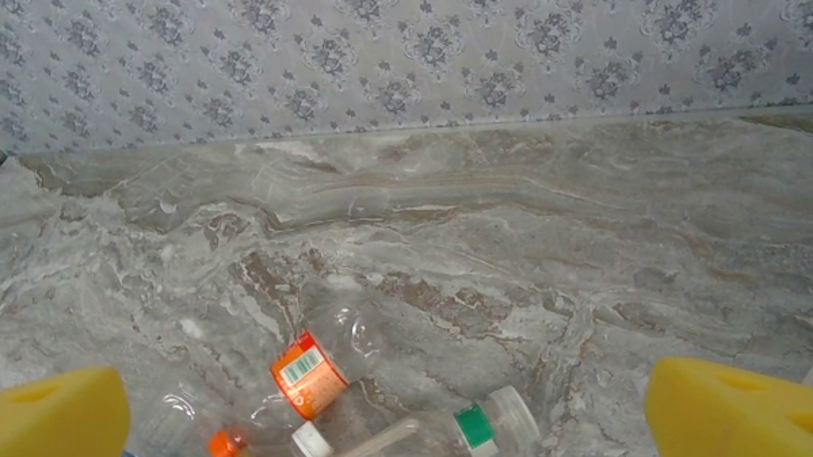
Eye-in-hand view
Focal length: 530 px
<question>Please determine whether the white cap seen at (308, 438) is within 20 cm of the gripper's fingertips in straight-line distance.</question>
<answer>No</answer>
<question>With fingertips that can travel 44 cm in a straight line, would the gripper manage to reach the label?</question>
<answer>Yes</answer>
